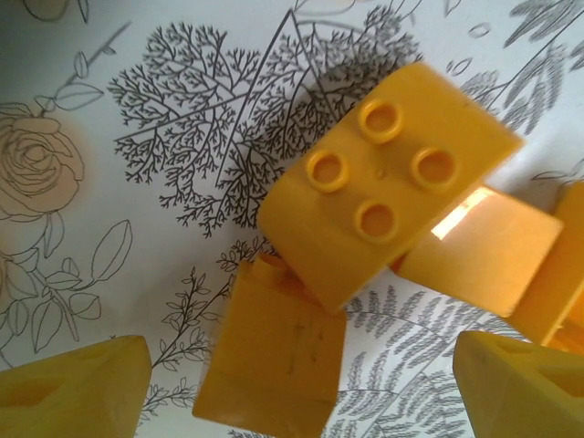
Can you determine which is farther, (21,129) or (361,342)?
(361,342)

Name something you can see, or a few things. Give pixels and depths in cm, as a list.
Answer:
- four-stud yellow brick (393, 202): 7.5 cm
- yellow lego (274, 351): 8.8 cm

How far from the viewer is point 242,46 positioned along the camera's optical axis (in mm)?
92

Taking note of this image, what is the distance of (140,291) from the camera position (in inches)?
4.13

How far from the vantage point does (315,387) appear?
8.7 centimetres

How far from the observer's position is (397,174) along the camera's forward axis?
0.08 m

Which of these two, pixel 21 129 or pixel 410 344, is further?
pixel 410 344

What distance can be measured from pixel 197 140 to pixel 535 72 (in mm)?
98

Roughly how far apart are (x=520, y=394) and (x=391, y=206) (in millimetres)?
44

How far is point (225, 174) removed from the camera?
0.326 ft

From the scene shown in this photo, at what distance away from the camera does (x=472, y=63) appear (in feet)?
0.32

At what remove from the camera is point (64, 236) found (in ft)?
0.33

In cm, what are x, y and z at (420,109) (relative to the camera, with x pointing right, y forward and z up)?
(2.7, 7.7, 2.4)

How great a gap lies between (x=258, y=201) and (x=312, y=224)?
2.8 cm

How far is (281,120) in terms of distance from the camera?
97 mm

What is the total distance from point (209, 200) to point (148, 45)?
0.04m

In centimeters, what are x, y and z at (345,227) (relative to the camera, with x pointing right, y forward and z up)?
(1.1, 7.6, -0.2)
